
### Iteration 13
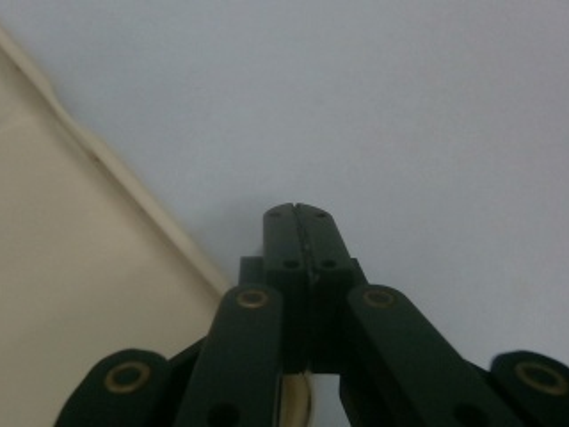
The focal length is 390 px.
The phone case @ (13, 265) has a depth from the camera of 0.076 m.
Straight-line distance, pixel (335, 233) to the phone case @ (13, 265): 0.069 m.
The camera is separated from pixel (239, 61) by 0.140 m.
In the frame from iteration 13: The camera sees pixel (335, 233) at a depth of 0.088 m.
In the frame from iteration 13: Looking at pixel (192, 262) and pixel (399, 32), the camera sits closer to pixel (192, 262).

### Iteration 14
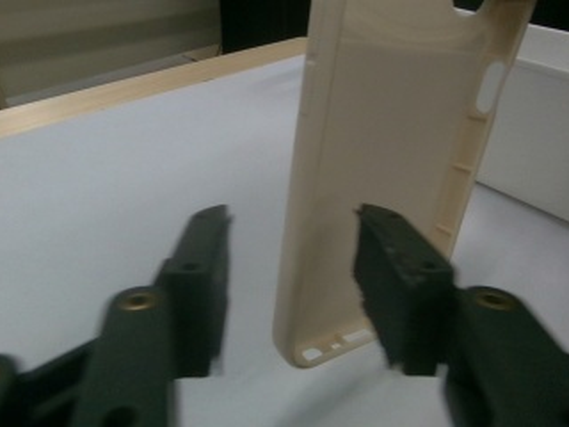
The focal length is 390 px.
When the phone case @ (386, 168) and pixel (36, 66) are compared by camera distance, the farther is pixel (36, 66).
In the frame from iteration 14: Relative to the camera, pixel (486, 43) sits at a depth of 0.138 m.
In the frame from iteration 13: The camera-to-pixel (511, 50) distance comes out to 0.199 m.

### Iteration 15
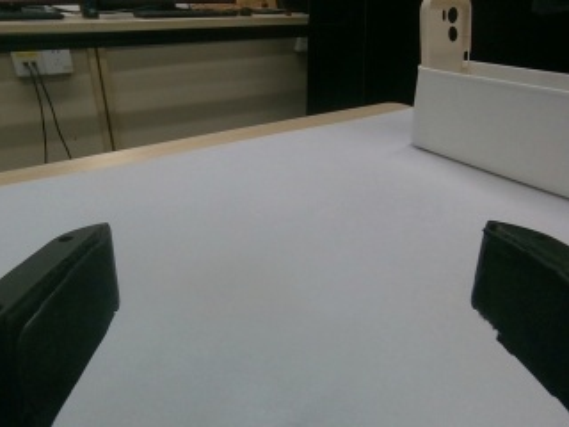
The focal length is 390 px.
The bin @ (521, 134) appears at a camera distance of 0.389 m.
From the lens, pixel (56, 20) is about 1.225 m away.
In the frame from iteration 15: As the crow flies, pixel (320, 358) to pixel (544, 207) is 0.287 m.
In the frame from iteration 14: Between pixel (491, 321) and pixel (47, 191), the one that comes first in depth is pixel (491, 321).
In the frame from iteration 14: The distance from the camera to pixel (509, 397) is 0.052 m.
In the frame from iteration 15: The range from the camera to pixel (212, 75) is 1.605 m.
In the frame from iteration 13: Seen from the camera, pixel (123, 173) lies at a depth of 0.106 m.
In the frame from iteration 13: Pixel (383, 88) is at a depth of 0.159 m.
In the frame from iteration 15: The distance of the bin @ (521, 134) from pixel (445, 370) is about 0.282 m.
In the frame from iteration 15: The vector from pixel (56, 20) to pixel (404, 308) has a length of 1.468 m.
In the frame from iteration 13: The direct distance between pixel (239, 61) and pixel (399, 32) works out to 0.081 m.
